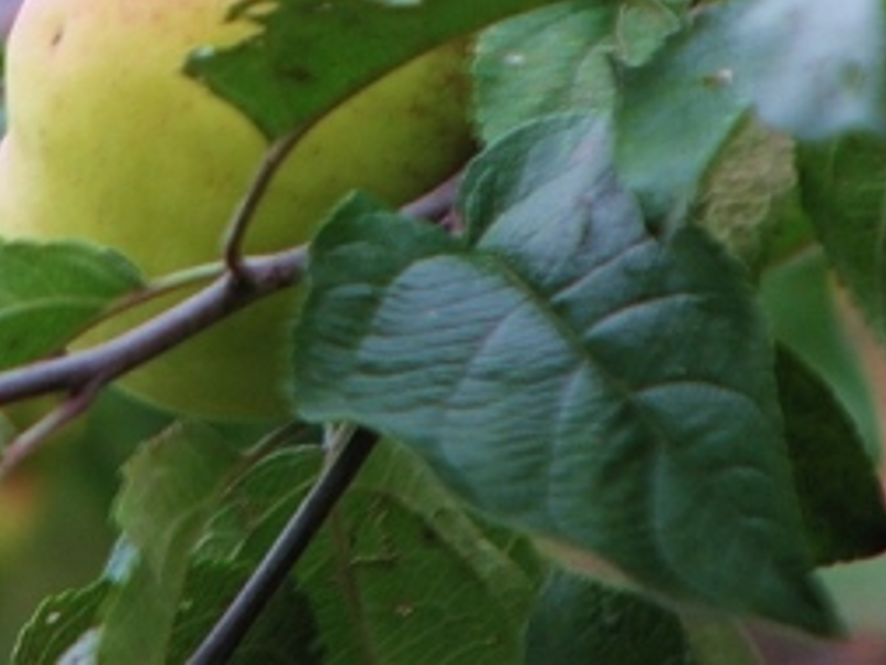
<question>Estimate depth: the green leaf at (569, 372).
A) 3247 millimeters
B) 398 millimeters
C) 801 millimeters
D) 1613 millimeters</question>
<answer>B)</answer>
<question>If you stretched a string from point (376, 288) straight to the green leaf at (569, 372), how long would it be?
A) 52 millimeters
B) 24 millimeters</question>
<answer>B)</answer>
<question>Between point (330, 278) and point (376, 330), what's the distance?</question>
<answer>8 millimeters</answer>
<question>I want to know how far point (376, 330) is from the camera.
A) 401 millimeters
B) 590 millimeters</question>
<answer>A)</answer>
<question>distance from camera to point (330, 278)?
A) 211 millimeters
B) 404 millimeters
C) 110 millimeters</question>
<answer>B)</answer>
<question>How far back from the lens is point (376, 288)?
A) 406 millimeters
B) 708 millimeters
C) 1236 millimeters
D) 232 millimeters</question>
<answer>A)</answer>
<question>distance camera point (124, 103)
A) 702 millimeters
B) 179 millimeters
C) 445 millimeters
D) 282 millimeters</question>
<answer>C)</answer>
